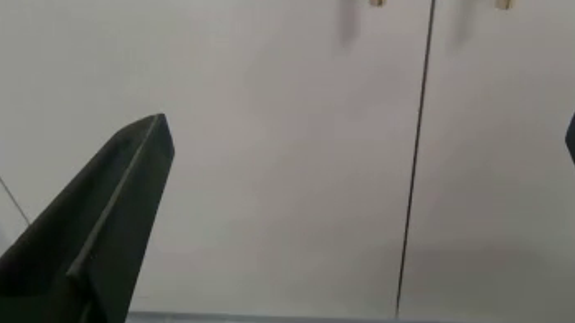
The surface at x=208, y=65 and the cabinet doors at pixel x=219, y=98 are 33 mm apart.
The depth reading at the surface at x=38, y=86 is 441 mm.
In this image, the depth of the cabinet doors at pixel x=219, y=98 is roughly 437 mm.
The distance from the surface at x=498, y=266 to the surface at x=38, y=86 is 496 mm.
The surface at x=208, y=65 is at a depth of 414 mm.
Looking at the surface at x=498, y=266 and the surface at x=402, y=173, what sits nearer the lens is the surface at x=402, y=173.
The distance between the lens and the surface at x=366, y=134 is 455 mm.
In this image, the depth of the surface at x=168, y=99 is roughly 442 mm.
